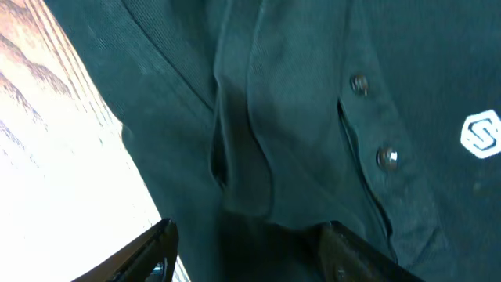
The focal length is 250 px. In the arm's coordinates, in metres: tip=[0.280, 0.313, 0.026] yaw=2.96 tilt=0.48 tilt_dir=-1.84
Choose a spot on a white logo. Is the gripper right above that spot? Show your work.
White logo: at (481, 132)
Spot straight below the gripper: (245, 218)
Offset right in the image ≈ 0.120 m
Offset up in the image ≈ 0.041 m
Image right, in the arm's axes = (cos(yaw), sin(yaw)) = (cos(2.96), sin(2.96)) = (-0.984, 0.181)
Image up, in the arm's axes = (-sin(yaw), cos(yaw)) = (-0.181, -0.984)
Move = offset right · image right + offset up · image up = 0.120 · (-0.984, 0.181) + 0.041 · (-0.181, -0.984) = (-0.126, -0.019) m
New position = tip + move = (0.280, 0.313) + (-0.126, -0.019) = (0.154, 0.294) m
Distance to move = √((-0.126)² + (-0.019)²) = 0.127 m
Lined up (within 0.02 m)? 0.127 ≥ 0.02, so no
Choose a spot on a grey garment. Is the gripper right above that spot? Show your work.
Grey garment: at (254, 136)
Spot straight below the gripper: (245, 218)
Offset right in the image ≈ 0.003 m
Offset up in the image ≈ 0.037 m
Image right, in the arm's axes = (cos(yaw), sin(yaw)) = (cos(2.96), sin(2.96)) = (-0.984, 0.181)
Image up, in the arm's axes = (-sin(yaw), cos(yaw)) = (-0.181, -0.984)
Move = offset right · image right + offset up · image up = 0.003 · (-0.984, 0.181) + 0.037 · (-0.181, -0.984) = (-0.010, -0.036) m
New position = tip + move = (0.280, 0.313) + (-0.010, -0.036) = (0.270, 0.277) m
Distance to move = √((-0.010)² + (-0.036)²) = 0.037 m
Lined up (within 0.02 m)? 0.037 ≥ 0.02, so no
